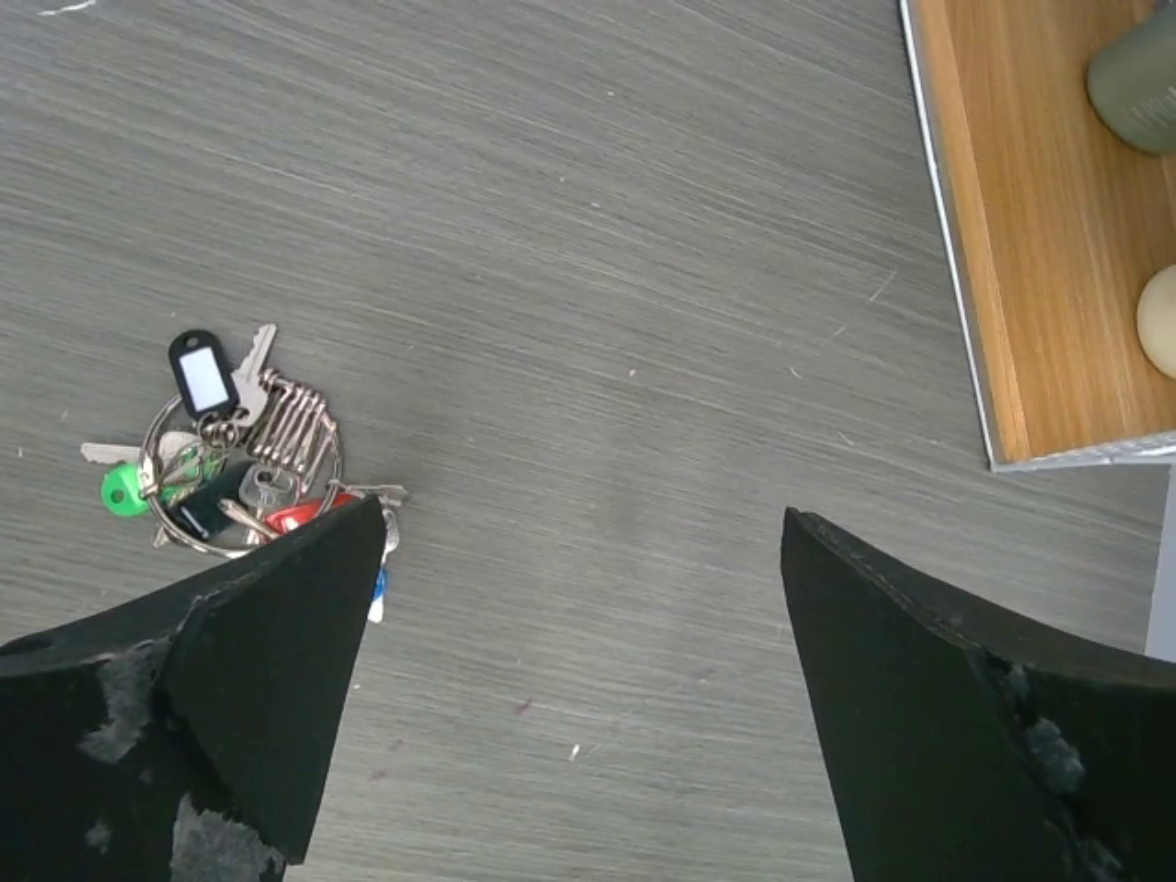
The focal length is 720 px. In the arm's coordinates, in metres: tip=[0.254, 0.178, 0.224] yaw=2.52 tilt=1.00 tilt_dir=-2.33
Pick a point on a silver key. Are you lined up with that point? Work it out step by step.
Silver key: at (247, 375)
Going straight down, the gripper lands at: (492, 524)
Offset right in the image ~ -0.114 m
Offset up in the image ~ 0.066 m
Image right, in the arm's axes = (cos(yaw), sin(yaw)) = (cos(2.52), sin(2.52)) = (-0.813, 0.582)
Image up, in the arm's axes = (-sin(yaw), cos(yaw)) = (-0.582, -0.813)
Move = offset right * image right + offset up * image up = -0.114 * (-0.813, 0.582) + 0.066 * (-0.582, -0.813) = (0.054, -0.120) m
Goal = tip + move = (0.254, 0.178) + (0.054, -0.120) = (0.308, 0.058) m
Length of the move = sqrt(0.054**2 + (-0.120)**2) = 0.132 m
Lined up (within 0.02 m)? 0.132 >= 0.02, so no
